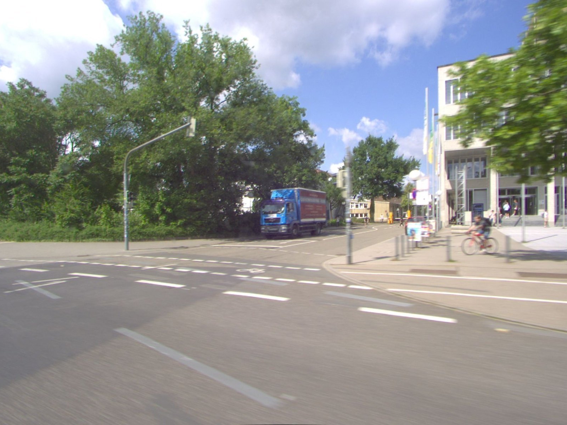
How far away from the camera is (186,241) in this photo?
2400 cm

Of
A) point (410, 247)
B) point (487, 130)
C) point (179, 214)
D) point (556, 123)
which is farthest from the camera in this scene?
point (179, 214)

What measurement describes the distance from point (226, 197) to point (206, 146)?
15.3ft

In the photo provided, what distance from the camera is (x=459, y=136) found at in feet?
36.0

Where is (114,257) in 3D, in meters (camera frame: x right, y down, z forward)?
(-6.97, 1.78, 14.30)

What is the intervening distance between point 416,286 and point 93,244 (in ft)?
63.4

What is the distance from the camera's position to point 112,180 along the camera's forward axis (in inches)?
1258

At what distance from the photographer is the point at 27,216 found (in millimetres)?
26522

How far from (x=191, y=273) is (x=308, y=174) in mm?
30587

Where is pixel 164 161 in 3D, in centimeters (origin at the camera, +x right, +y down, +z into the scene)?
(-952, -394, 2790)

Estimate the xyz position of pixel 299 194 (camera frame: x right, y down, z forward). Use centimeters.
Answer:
(130, -137, 2763)

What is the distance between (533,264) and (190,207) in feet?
75.1

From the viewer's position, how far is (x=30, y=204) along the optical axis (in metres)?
26.4

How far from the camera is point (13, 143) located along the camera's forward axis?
29.5 m

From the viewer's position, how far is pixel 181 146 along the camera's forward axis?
23989 mm

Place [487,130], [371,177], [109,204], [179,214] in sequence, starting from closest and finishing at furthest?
1. [487,130]
2. [179,214]
3. [109,204]
4. [371,177]

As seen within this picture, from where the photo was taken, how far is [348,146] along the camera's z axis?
476 inches

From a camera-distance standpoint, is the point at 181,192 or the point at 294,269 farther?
the point at 181,192

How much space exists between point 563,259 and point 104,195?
30134 millimetres

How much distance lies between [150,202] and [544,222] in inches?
1623

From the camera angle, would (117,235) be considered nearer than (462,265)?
No

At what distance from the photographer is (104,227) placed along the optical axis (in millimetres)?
23847
